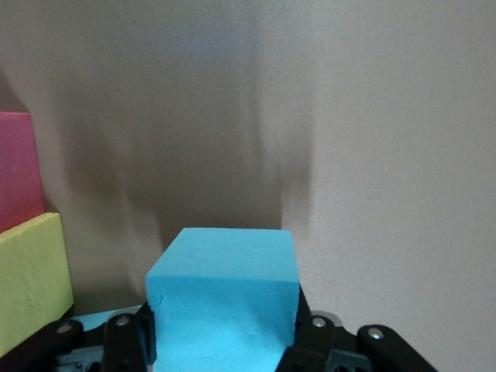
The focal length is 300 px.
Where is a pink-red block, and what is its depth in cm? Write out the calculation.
Pixel: (19, 171)
Edge pixels: (23, 112), (23, 222)
Size in the image = 222 - 112 = 110 px
Physical size ≈ 6.2 cm
Distance = focal length · physical size / size in the image = 300 · 6.2 / 110 = 16.9 cm
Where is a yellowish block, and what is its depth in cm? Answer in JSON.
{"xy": [27, 280], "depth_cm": 15.7}
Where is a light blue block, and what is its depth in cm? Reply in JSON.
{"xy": [225, 303], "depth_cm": 11.6}
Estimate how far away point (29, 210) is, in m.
0.171
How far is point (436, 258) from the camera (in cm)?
19.2
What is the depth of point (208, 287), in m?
0.116
